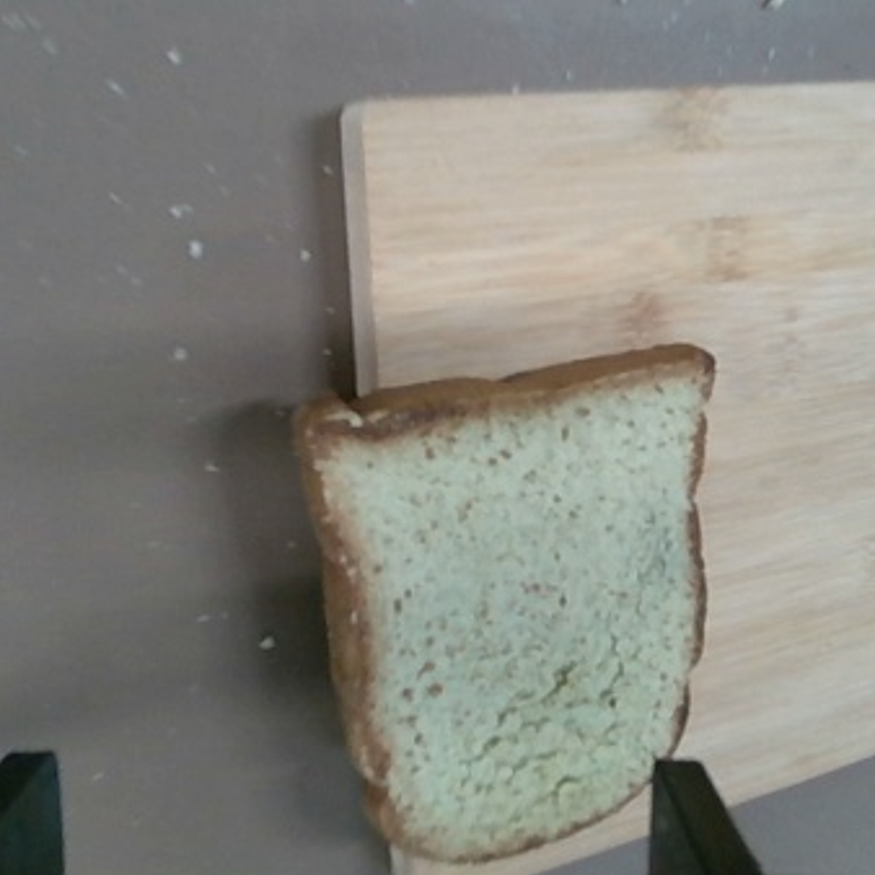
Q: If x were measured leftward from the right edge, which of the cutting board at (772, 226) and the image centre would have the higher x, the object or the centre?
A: the centre
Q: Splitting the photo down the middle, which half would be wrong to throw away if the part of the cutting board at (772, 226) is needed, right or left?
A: right
